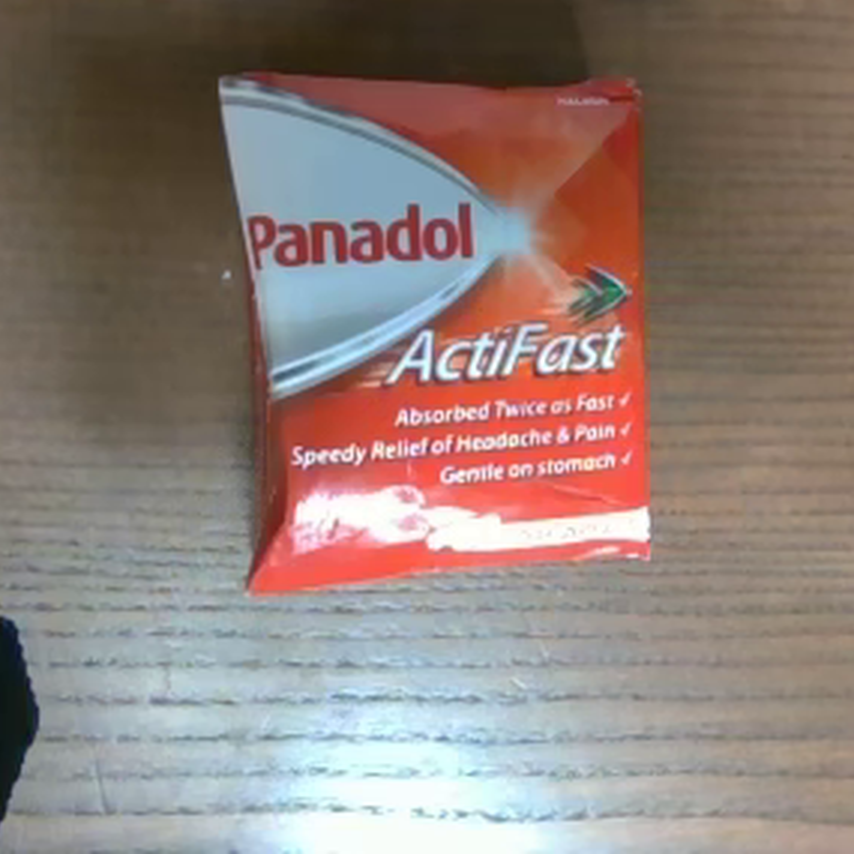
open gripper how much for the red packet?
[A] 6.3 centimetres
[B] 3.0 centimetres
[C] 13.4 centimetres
[A] 6.3 centimetres
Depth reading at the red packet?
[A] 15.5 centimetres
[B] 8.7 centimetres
[A] 15.5 centimetres
